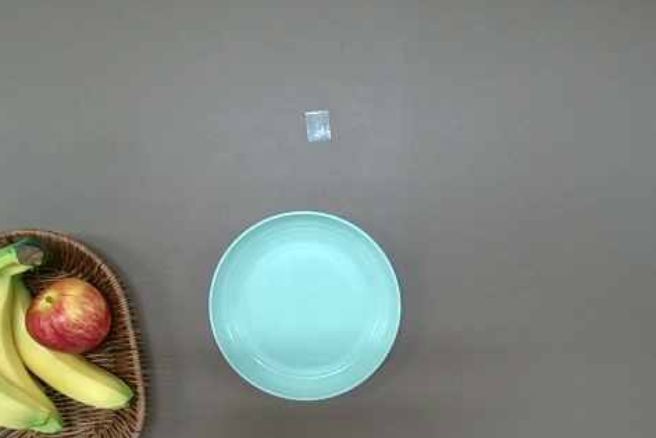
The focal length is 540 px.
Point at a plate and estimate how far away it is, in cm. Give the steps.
Location: (305, 289)
Endpoints: (237, 239), (372, 373)
Size in the image = sqrt((372 - 237)^2 + (373 - 239)^2) = 190 px
True size ≈ 19.8 cm
Distance = focal length * true size / size in the image = 540 * 19.8 / 190 = 56.3 cm
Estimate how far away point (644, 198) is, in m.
0.554
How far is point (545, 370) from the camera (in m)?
0.579
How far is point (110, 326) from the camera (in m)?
0.568
